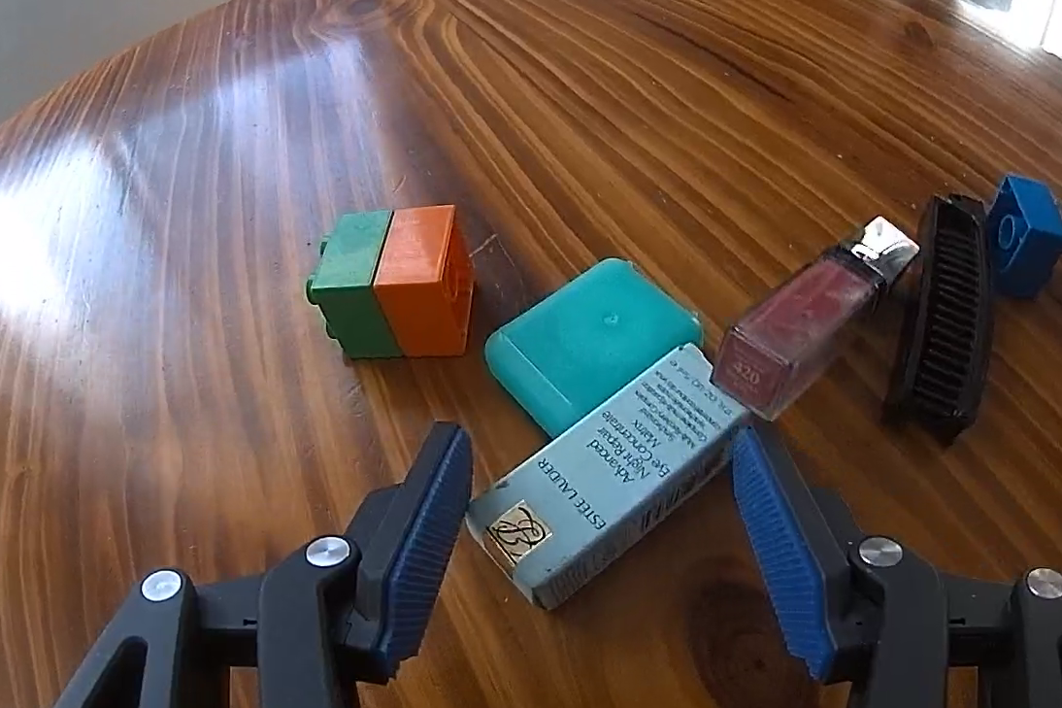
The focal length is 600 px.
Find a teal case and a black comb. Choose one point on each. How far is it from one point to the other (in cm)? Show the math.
Teal case: pixel (610, 322), depth ≈ 15.5 cm
Black comb: pixel (945, 340), depth ≈ 15.0 cm
Gap in the image plane ≈ 9.7 cm
Depth gap = 15.5 − 15.0 = 0.5 cm
Distance = √(gap in the image plane² + depth gap²) = √(9.7² + 0.5²) = 9.7 cm
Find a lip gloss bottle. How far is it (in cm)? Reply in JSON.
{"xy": [788, 336], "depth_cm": 12.2}
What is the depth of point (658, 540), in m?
0.131
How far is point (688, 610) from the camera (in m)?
0.119
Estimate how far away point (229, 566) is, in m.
0.122
